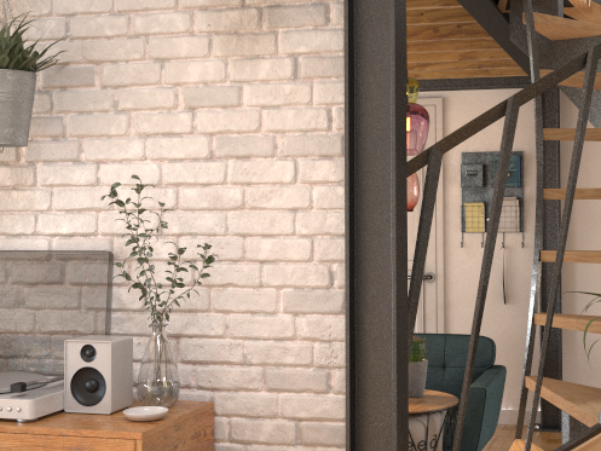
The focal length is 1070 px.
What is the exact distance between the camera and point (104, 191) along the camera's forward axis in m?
3.13

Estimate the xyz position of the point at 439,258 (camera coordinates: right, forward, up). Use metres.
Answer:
(0.99, 7.58, -0.23)

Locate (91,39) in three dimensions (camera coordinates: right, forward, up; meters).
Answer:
(-0.60, 3.15, 0.54)

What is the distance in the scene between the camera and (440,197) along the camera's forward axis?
7.57m

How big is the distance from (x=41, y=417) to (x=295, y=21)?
124 cm

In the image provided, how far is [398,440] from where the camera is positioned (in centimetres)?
278

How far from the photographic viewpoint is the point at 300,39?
9.63 feet

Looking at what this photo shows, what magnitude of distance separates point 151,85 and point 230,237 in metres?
0.50

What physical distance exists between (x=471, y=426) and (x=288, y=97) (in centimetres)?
304

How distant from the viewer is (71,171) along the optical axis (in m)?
3.17

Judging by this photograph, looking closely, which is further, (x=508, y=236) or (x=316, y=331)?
(x=508, y=236)

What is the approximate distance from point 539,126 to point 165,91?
1.56 m

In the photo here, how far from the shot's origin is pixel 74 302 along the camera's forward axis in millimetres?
3144

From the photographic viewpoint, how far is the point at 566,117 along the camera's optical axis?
7.31m

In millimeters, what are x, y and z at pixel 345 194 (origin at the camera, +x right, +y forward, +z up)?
(118, 2801, 83)

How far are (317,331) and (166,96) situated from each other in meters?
0.79

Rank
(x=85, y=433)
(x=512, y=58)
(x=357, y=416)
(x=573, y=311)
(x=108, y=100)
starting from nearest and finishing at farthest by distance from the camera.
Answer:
(x=85, y=433) → (x=357, y=416) → (x=108, y=100) → (x=512, y=58) → (x=573, y=311)

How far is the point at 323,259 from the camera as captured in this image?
9.59ft

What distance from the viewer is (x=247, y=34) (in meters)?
2.99

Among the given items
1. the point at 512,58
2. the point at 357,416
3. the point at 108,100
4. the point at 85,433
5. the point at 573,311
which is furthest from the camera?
the point at 573,311

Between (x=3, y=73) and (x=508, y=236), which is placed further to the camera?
(x=508, y=236)

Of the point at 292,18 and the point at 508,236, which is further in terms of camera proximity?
the point at 508,236

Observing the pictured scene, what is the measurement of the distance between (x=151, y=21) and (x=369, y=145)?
0.75m
